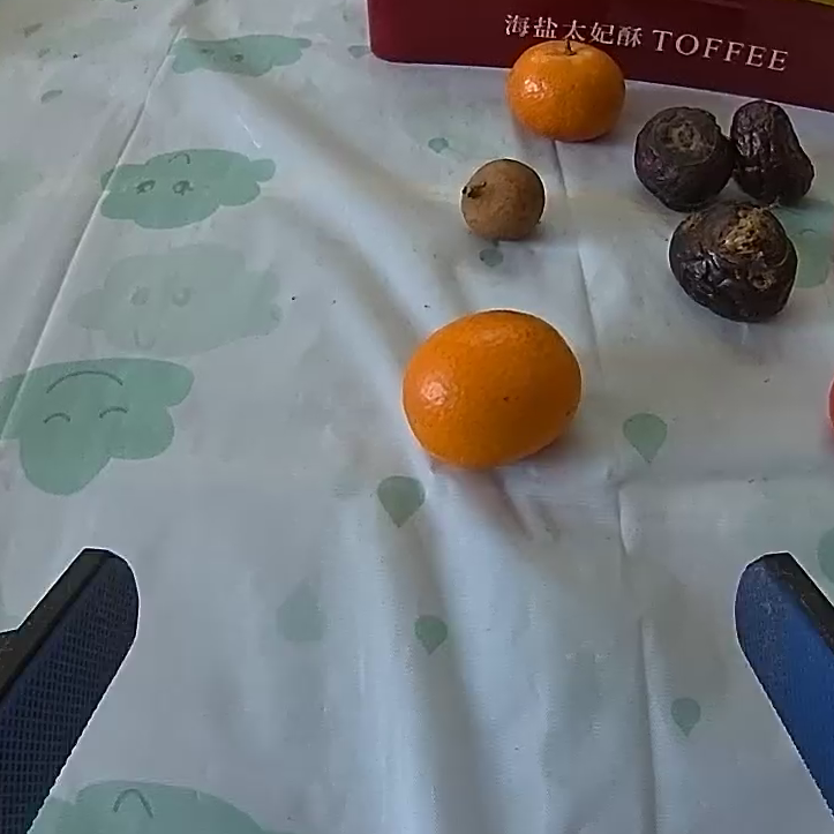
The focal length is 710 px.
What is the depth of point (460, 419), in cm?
15.4
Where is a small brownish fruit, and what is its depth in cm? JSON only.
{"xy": [504, 200], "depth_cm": 20.4}
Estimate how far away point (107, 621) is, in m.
0.092
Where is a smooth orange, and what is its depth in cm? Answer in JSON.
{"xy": [491, 387], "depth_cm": 15.3}
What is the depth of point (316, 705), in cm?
13.6
